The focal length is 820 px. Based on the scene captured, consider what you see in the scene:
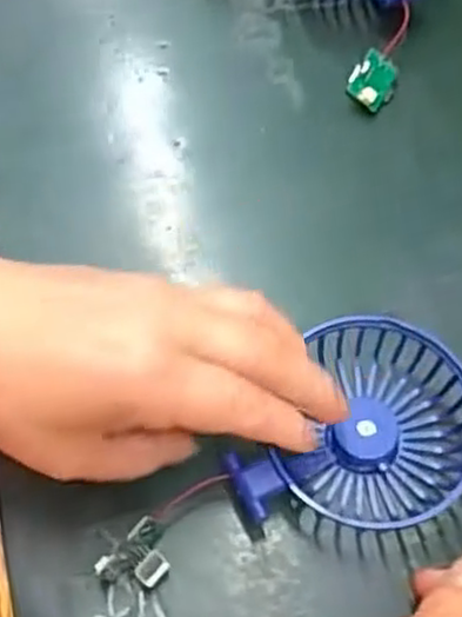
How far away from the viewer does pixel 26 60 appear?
467mm

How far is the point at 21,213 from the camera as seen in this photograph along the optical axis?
0.42 metres

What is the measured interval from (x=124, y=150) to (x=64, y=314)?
0.17 m

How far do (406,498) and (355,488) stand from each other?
2.2 cm

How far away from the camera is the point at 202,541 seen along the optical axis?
34.9 cm

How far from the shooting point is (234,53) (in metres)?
0.46

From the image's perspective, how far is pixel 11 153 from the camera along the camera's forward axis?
433 mm

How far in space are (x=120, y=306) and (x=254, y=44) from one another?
23.3 centimetres

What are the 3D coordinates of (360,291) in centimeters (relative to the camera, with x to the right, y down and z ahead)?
(6.1, -0.8, 39.7)

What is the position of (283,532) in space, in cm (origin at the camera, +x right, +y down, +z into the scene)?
(2.2, 9.6, 35.3)

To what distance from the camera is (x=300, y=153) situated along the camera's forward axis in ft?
1.43

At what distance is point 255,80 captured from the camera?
0.45 meters

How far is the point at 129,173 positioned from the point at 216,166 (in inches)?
1.82

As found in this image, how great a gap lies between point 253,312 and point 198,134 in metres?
0.16

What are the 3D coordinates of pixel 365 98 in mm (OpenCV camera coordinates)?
(70, -110, 435)

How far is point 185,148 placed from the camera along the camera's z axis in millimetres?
436

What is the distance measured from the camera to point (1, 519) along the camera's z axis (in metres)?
0.35

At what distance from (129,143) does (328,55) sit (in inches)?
4.80
